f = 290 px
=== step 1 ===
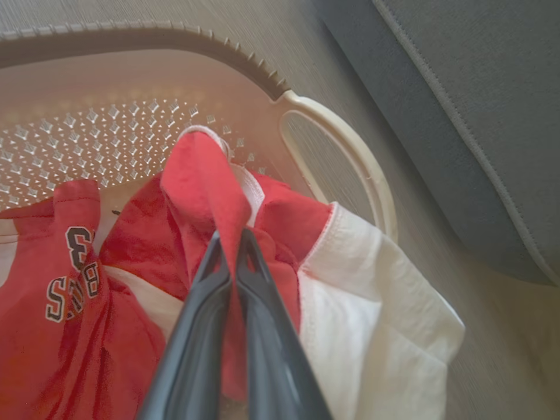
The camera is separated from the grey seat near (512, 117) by 28.8 cm.
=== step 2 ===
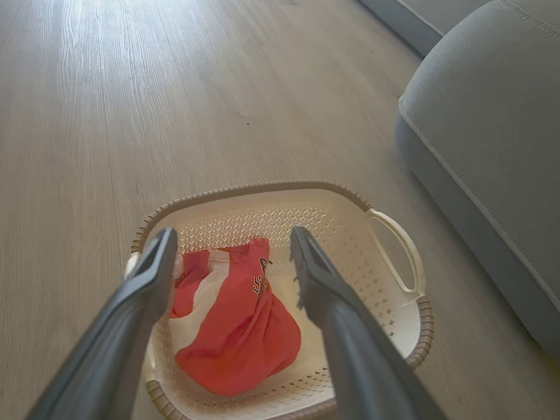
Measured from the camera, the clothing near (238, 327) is 33.8 cm away.
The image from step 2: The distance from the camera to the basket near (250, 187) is 34.9 cm.
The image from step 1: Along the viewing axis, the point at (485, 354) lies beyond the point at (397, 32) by 15.2 cm.
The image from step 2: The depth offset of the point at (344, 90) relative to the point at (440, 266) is 25.2 cm.
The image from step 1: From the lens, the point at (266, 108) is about 16.7 cm away.
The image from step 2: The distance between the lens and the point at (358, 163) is 66.7 cm.
